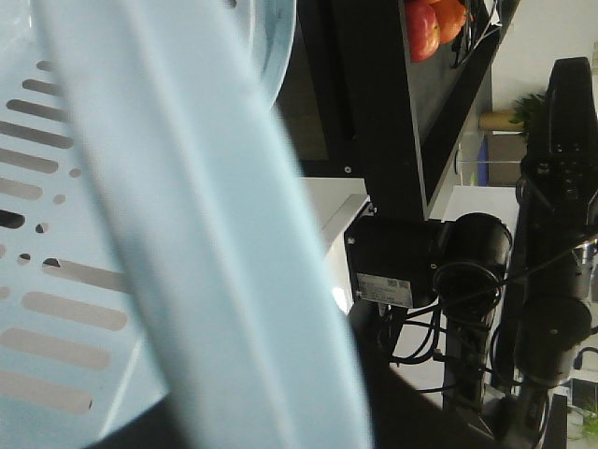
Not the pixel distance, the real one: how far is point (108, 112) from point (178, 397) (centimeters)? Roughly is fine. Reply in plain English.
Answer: It's about 4 centimeters.
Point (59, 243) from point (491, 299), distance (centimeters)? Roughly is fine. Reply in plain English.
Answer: About 38 centimeters, straight-line.
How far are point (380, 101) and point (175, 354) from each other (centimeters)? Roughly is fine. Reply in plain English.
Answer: I get 64 centimeters.
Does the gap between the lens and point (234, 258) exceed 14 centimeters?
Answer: no
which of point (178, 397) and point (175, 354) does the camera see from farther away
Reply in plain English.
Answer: Looks like point (175, 354).
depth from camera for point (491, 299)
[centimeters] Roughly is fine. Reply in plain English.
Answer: Estimated at 44 centimeters.
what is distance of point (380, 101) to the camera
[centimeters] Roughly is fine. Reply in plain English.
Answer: 68 centimeters.
